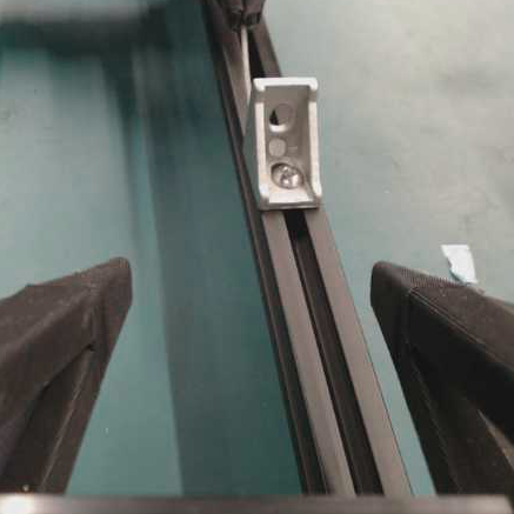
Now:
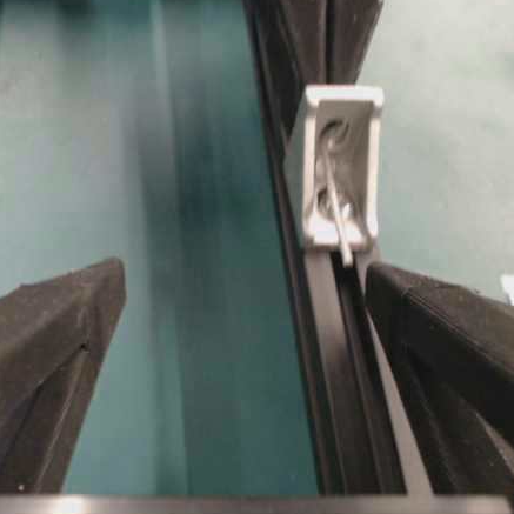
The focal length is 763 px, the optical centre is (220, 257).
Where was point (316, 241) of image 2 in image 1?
[271, 201]
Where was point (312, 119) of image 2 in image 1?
[260, 102]
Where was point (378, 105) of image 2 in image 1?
[313, 88]
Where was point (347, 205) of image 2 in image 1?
[296, 175]
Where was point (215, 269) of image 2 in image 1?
[193, 250]
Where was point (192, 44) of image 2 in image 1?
[166, 76]
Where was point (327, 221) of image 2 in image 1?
[280, 188]
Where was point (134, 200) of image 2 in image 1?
[121, 199]
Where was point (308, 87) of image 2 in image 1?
[256, 78]
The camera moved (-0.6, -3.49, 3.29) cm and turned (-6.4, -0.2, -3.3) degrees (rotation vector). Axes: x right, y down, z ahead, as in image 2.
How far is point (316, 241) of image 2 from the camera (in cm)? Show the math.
Same point in image 1: (271, 201)
Lens distortion: small
Corrected for the turn = (271, 201) rotated by (6.4, 0.2, 3.3) degrees = (280, 117)
Parallax in y = 117 - 241 = -124 px
Pixels from centre = 117 - 257 = -140 px
Depth = (focal length · move down - pixels from centre · move ahead) / parallax = (763 · (-3.49) - (-140) · 3.29) / (-124) = (-2662.87 - (-460.6)) / (-124) = -2202.27 / (-124) = 17.8 cm
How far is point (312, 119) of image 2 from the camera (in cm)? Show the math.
Same point in image 1: (260, 102)
Lens distortion: small
Corrected for the turn = (260, 102) rotated by (6.4, 0.2, 3.3) degrees = (276, 14)
Parallax in y = 14 - 119 = -105 px
Pixels from centre = 14 - 257 = -243 px
Depth = (focal length · move down - pixels from centre · move ahead) / parallax = (763 · (-3.49) - (-243) · 3.29) / (-105) = (-2662.87 - (-799.47)) / (-105) = -1863.4 / (-105) = 17.7 cm
